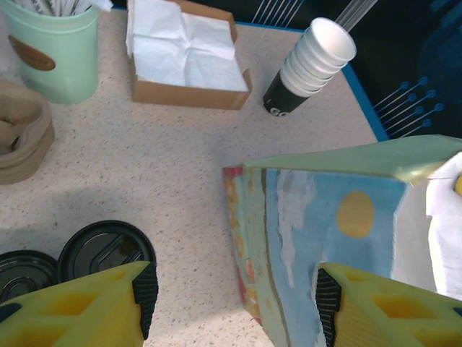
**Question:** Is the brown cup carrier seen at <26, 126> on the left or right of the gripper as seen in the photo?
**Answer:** The answer is left.

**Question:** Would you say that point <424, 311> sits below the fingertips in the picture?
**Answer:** Yes.

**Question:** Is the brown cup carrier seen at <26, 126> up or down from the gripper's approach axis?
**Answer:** Shift down.

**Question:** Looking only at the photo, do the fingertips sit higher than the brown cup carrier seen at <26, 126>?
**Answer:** No.

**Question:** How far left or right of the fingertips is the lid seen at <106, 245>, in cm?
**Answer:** 12.3 cm left or so.

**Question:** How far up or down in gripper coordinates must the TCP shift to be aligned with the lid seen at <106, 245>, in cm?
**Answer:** Shift 11.1 cm down.

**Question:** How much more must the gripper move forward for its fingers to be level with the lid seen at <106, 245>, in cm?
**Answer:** Estimated 13.8 cm.

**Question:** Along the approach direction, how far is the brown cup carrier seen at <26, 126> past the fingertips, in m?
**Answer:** 0.259 m from the fingertips.

